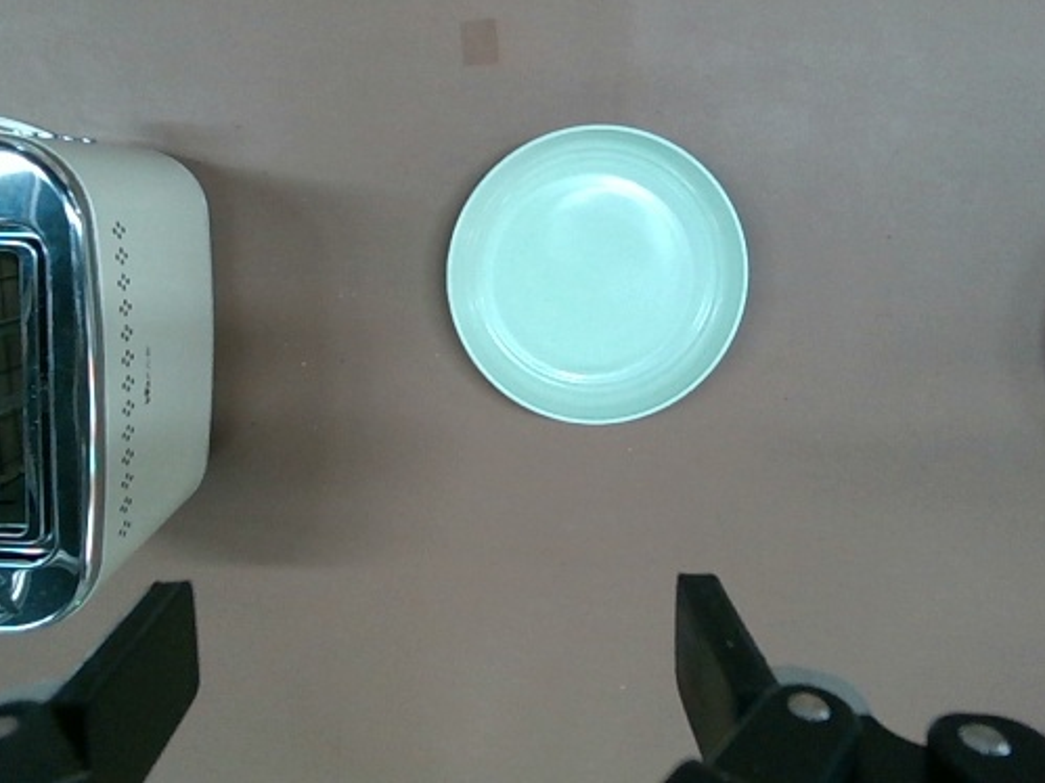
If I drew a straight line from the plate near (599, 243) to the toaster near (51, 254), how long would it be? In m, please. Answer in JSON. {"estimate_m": 0.33}
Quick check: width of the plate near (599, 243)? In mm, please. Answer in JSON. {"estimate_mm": 199}
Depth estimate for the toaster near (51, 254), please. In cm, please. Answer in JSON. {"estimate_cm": 37}
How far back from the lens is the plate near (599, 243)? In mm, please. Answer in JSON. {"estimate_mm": 549}
